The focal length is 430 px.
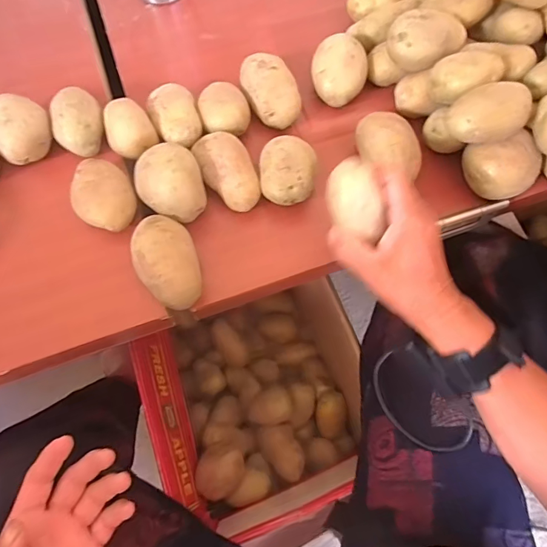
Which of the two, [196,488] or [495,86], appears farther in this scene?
[196,488]

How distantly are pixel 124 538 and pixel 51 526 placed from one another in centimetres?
6.4

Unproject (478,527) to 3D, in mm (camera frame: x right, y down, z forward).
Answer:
(186, 231, 398)

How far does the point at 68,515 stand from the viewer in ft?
1.08

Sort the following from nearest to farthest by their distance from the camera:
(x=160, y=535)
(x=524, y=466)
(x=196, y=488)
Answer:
(x=524, y=466) → (x=160, y=535) → (x=196, y=488)

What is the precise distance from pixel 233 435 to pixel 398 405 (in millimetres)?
276

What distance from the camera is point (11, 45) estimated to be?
0.52m

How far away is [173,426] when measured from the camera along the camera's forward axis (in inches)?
22.60

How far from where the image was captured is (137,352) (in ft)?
1.79

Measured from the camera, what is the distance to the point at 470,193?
444mm

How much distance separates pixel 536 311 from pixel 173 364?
491mm

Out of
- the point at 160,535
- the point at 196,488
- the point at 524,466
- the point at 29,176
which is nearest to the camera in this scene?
the point at 524,466

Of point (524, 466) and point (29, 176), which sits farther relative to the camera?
point (29, 176)

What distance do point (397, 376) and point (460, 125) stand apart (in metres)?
0.26

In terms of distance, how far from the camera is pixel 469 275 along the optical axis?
582mm

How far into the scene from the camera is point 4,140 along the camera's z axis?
412 mm

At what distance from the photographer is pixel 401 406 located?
1.506ft

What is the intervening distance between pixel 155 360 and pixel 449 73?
19.27 inches

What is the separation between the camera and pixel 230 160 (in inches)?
16.01

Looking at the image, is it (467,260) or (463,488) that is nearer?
(463,488)

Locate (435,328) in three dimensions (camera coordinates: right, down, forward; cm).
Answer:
(12.1, 4.0, 32.4)

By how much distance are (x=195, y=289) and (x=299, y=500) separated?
0.34 metres

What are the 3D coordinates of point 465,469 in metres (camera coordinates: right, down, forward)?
(0.183, 0.186, 0.416)
